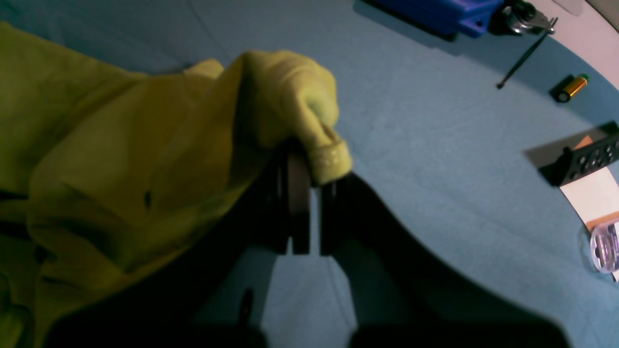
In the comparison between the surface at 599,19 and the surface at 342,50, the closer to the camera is the surface at 342,50.
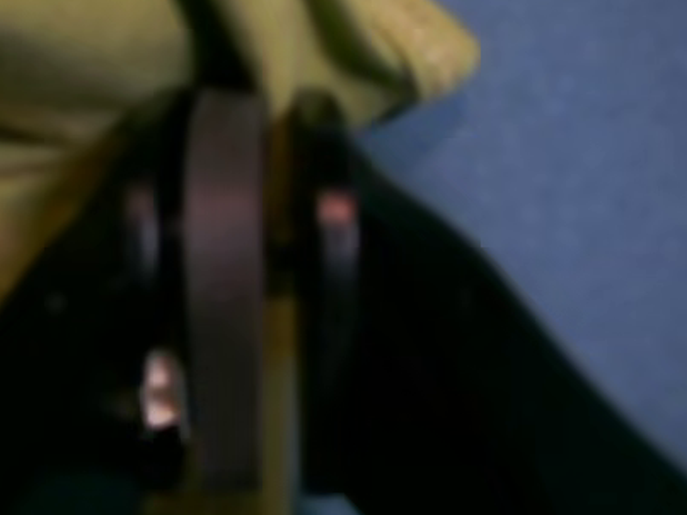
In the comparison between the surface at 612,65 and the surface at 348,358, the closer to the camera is the surface at 348,358.
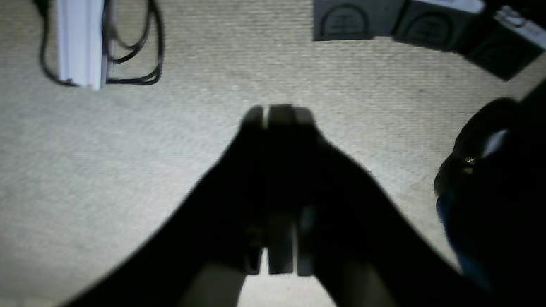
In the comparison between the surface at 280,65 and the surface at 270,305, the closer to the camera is the surface at 280,65.
